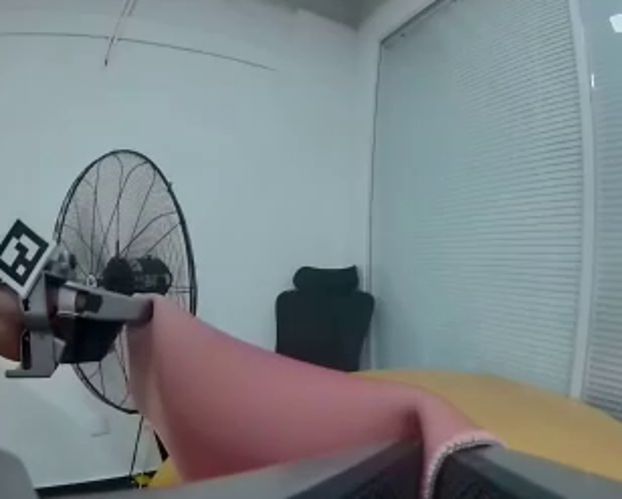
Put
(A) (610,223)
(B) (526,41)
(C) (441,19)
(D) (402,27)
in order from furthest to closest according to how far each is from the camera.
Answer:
(D) (402,27) > (C) (441,19) > (B) (526,41) > (A) (610,223)

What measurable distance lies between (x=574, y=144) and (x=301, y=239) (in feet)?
4.485

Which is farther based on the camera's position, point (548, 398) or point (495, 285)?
point (495, 285)

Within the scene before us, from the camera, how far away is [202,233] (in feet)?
5.187

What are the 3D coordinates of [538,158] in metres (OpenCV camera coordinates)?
(0.657, -0.307, 0.741)

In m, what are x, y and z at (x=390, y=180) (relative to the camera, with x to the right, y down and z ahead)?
(0.371, -0.342, 1.459)

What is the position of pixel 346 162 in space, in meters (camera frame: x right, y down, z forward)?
(0.189, -0.512, 1.812)

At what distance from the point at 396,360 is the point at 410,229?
0.628m

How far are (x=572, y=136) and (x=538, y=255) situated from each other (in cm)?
37.7

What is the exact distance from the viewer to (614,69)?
19.89 inches

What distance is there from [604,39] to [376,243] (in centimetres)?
127.2

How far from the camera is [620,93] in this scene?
495 millimetres

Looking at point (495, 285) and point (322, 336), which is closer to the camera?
point (495, 285)

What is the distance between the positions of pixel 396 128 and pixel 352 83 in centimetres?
61.8

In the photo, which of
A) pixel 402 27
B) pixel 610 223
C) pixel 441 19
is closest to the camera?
pixel 610 223

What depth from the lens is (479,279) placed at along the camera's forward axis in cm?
93.1

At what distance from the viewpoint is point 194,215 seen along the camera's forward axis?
5.151ft

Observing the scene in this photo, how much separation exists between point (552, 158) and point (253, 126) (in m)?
1.426

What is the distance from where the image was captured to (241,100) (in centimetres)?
163.9

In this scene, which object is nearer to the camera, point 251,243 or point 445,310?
point 445,310

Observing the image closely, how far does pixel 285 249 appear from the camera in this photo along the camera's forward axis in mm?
1713

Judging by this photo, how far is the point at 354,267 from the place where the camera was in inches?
64.47

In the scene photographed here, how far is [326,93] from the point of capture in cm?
178.4
